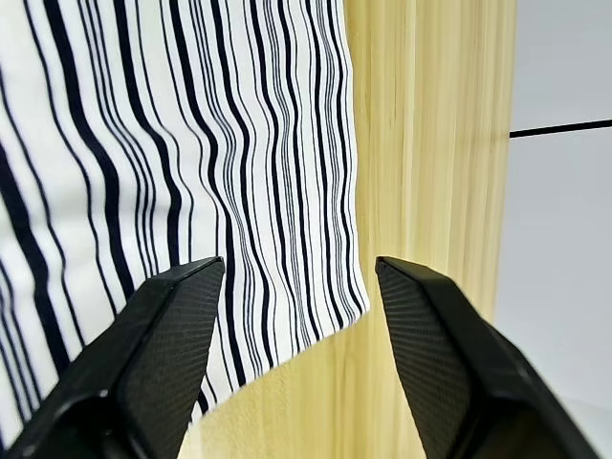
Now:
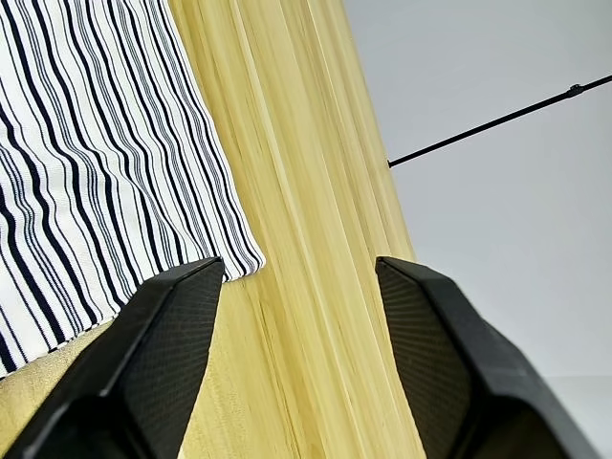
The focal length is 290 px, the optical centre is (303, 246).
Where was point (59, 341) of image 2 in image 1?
out of view
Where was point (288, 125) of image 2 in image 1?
[432, 81]
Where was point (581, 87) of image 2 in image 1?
out of view
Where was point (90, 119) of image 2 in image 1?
[161, 60]
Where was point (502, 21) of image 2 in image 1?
out of view
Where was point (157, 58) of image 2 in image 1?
out of view
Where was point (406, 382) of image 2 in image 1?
on the gripper
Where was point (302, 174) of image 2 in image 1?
[429, 160]
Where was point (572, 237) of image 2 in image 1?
out of view
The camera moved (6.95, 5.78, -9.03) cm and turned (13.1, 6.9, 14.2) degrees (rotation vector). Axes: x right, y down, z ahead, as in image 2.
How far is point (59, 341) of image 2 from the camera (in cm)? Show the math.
In image 1: out of view, so can't triangulate
Depth ≈ 14.3 cm
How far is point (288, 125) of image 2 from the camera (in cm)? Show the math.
In image 1: (432, 81)
Lens distortion: small
Without the rotation = (432, 81) rotated by (-13.1, -6.9, -14.2) degrees = (352, 145)
Shift in x = 352 - 288 = 64 px
Pixels from centre = 352 - 303 = 49 px
Depth = (focal length · move right - pixels from centre · move ahead) / shift = (290 · 6.95 - 49 · (-9.03)) / 64 = (2015.5 - (-442.47)) / 64 = 2457.97 / 64 = 38.4 cm
